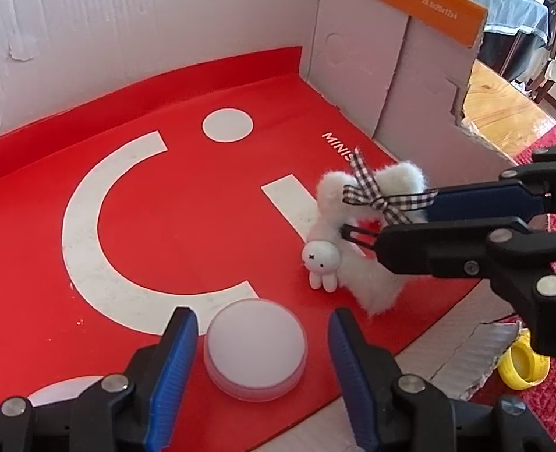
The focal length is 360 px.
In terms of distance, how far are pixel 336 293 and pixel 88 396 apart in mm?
112

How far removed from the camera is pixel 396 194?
131mm

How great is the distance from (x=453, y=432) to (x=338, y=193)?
0.322 ft

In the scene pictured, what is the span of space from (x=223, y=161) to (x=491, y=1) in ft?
4.118

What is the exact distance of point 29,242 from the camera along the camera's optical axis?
0.501ft

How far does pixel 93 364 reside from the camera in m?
0.123

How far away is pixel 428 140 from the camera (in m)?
0.193

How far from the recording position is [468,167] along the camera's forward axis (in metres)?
0.174

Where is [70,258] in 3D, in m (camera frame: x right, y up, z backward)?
(-0.100, -0.016, -0.151)

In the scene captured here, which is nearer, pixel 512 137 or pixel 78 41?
pixel 78 41

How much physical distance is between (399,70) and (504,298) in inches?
6.17

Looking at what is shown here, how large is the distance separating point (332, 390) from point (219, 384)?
44 millimetres

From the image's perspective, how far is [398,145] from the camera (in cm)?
21.6

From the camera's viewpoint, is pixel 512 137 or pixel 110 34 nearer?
pixel 110 34

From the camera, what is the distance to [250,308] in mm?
133

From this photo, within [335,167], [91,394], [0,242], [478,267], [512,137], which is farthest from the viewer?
[512,137]

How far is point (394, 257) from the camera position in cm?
12.0

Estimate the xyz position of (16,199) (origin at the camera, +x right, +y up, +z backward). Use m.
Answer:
(-0.151, 0.016, -0.166)

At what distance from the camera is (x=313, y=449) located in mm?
96

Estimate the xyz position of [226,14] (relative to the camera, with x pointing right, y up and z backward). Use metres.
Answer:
(-0.031, 0.133, -0.196)

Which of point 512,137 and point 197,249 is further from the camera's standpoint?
point 512,137

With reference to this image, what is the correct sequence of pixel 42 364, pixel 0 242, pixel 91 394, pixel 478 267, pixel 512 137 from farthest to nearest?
pixel 512 137
pixel 0 242
pixel 42 364
pixel 478 267
pixel 91 394

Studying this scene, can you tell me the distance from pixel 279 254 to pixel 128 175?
96mm
